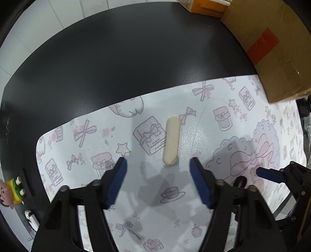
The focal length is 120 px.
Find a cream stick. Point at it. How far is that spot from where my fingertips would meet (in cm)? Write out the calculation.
Where the fingertips would meet: pixel (158, 159), depth ~ 13.1 cm
Cream stick: pixel (171, 143), depth ~ 15.2 cm
Forward = object depth - fingertip depth = 15.2 - 13.1 = 2.1 cm
Right of the fingertips ~ 1.7 cm
Down from the fingertips ~ -1.4 cm
Distance = sqrt(forward**2 + right**2 + down**2) = sqrt(2.1**2 + 1.7**2 + (-1.4)**2) = 3.0 cm
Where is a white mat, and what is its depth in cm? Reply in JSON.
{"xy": [194, 135], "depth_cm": 15.8}
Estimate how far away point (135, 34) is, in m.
0.177
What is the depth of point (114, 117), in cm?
15.3
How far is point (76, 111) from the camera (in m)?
0.150
